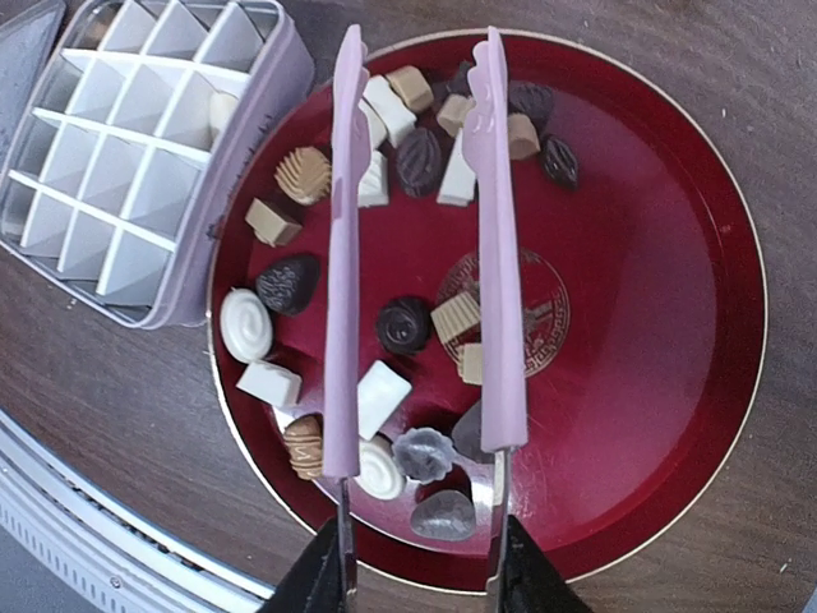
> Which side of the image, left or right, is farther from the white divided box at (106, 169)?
right
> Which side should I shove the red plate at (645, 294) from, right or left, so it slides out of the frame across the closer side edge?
left
